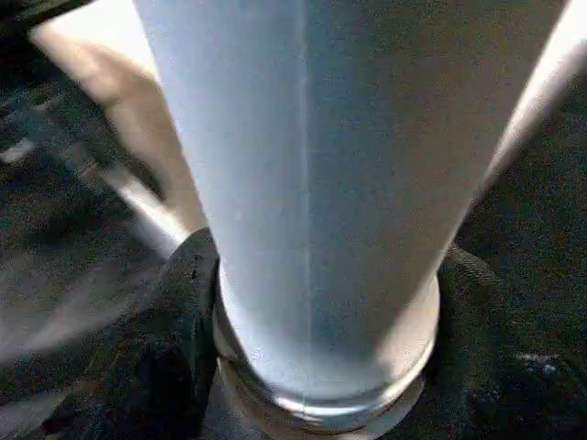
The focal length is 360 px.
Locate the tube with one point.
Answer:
(312, 183)

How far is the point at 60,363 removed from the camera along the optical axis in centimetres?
14.9

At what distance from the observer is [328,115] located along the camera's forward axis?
0.131ft

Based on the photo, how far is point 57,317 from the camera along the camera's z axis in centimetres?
16.3

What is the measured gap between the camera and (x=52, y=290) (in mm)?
172

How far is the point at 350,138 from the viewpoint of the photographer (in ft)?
0.137

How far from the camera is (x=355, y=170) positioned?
44 mm

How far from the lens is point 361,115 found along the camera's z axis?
4.0 centimetres

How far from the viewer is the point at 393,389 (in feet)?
0.251
